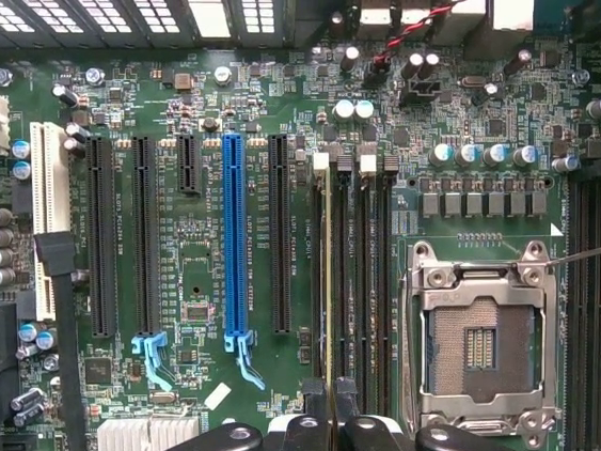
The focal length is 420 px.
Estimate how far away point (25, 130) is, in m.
0.19
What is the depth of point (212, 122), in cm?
19.7
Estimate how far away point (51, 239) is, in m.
0.18
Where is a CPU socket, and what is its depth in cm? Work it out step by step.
Pixel: (479, 320)
Opposite edges: (402, 345), (555, 345)
Span in the image = 555 - 402 = 153 px
Physical span: about 7.6 cm
Distance = focal length * physical span / span in the image = 420 * 7.6 / 153 = 20.9 cm
